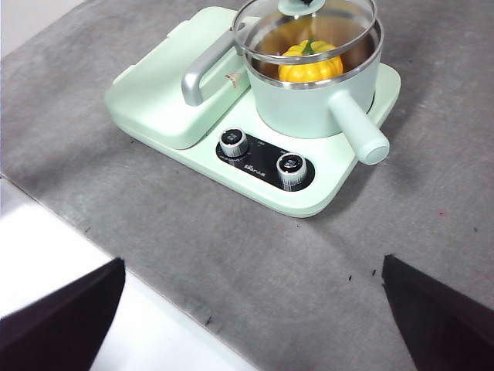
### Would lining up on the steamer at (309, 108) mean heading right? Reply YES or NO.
YES

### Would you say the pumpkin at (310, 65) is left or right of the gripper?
I'm going with right.

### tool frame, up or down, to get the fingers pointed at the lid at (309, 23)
Shift up.

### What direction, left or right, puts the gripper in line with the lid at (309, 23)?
That's right.

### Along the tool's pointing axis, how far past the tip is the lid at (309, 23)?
35.2 centimeters or so.

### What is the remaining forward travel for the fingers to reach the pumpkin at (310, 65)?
33.4 centimeters in the pointing direction.

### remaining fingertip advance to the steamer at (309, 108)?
Approximately 28.4 centimeters.

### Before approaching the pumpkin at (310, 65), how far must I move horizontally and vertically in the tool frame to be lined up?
You'd move 6.8 centimeters right and 5.4 centimeters up.

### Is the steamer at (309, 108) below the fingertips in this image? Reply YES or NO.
NO.

